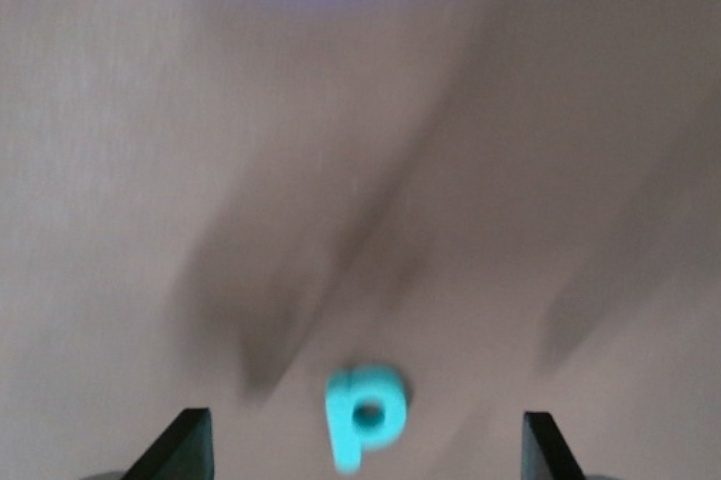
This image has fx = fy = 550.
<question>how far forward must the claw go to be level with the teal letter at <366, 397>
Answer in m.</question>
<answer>0.010 m.</answer>
